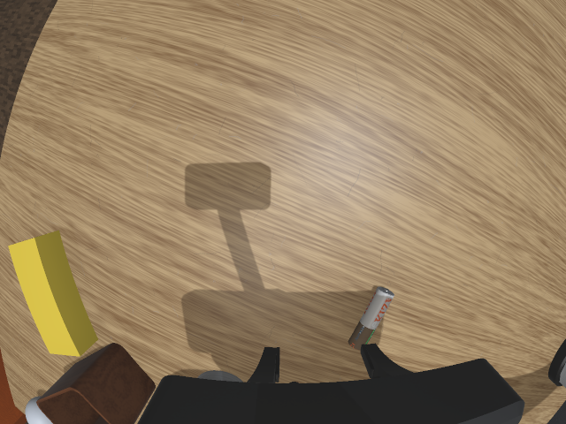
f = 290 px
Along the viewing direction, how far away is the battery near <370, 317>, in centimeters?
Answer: 18.9
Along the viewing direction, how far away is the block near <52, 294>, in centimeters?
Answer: 17.6
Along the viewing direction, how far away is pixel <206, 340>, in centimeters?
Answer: 21.0
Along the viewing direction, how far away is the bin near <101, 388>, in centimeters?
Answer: 16.4
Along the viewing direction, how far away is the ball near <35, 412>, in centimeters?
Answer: 19.5
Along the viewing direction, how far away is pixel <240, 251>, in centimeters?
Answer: 19.8
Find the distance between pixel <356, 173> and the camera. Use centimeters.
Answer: 18.8
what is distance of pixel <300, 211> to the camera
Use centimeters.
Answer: 19.3
